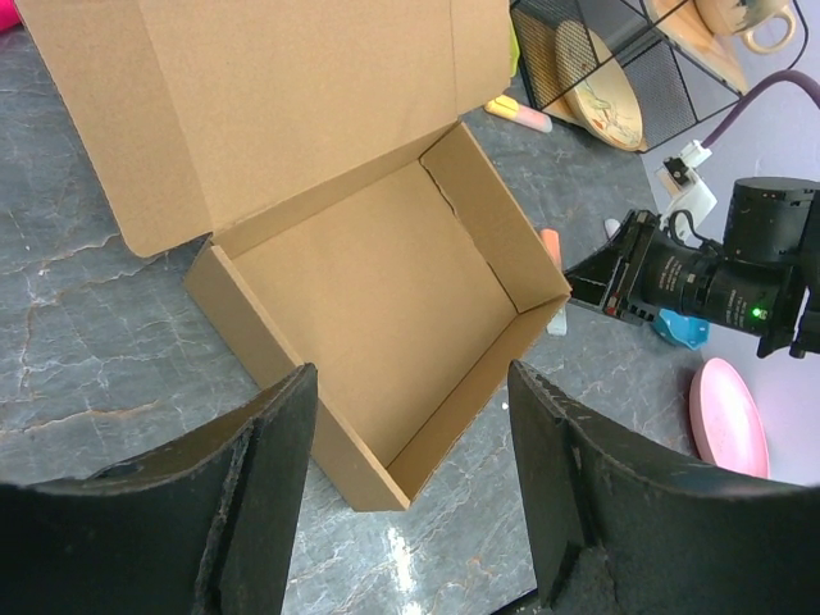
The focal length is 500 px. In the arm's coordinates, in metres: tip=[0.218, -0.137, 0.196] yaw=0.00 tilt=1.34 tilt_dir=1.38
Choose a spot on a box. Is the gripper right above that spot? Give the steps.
Box: pixel (288, 128)
Where the gripper would land: (211, 442)
Error right in the image ≈ -0.008 m, ignoring height (the point only appears right of the landing spot because of the viewpoint)
Error up in the image ≈ 0.163 m
Image right, in the arm's axes = (cos(yaw), sin(yaw)) = (cos(0.00), sin(0.00)) = (1.000, 0.000)
Image up, in the arm's axes = (-sin(yaw), cos(yaw)) = (0.000, 1.000)
Move = error right × image right + error up × image up = -0.008 × (1.000, 0.000) + 0.163 × (0.000, 1.000) = (-0.008, 0.163) m
Goal = tip + move = (0.218, -0.137) + (-0.008, 0.163) = (0.210, 0.026) m
Distance to move = √((-0.008)² + 0.163²) = 0.163 m
Lined up (within 0.02 m)? 0.163 ≥ 0.02, so no
